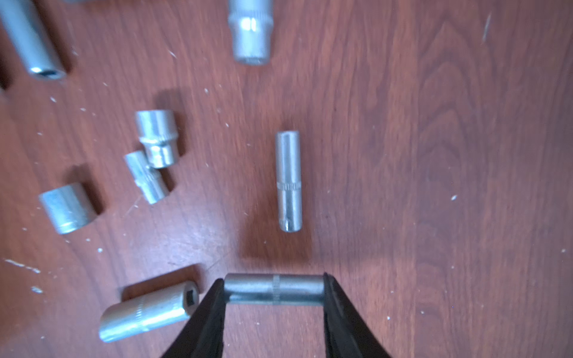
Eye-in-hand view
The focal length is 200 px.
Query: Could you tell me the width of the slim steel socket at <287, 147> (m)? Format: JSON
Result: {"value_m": 0.011}
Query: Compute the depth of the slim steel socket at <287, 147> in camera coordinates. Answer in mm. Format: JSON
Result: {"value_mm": 89}
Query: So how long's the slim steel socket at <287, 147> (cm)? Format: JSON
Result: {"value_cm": 4.4}
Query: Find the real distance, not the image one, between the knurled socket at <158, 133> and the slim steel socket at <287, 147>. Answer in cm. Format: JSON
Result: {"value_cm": 5.4}
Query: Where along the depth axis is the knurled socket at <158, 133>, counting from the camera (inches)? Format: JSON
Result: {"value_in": 3.3}
